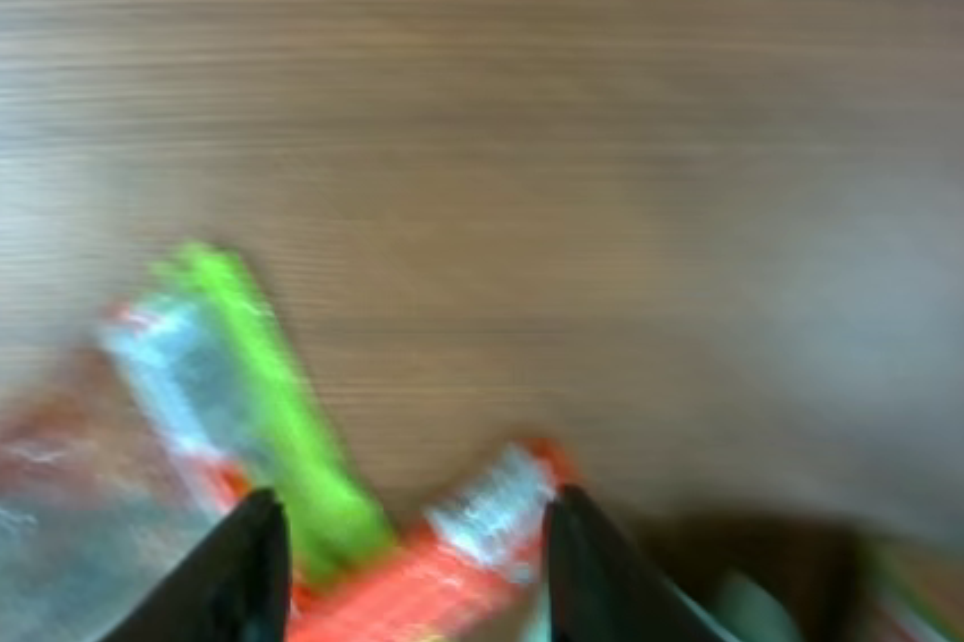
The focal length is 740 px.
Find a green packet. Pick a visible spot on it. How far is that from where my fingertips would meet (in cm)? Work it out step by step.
Where the fingertips would meet: pixel (414, 528), depth ≈ 9.5 cm
Green packet: pixel (196, 343), depth ≈ 20.5 cm
Ahead = object depth - fingertip depth = 20.5 - 9.5 = 11.0 cm
Right of the fingertips ≈ -6.2 cm
Down from the fingertips ≈ -1.2 cm
Total distance = √(ahead² + right² + down²) = √(11.0² + (-6.2)² + (-1.2)²) = 12.7 cm
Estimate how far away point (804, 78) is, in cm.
21.3
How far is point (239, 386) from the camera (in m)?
0.208
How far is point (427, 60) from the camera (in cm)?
20.3
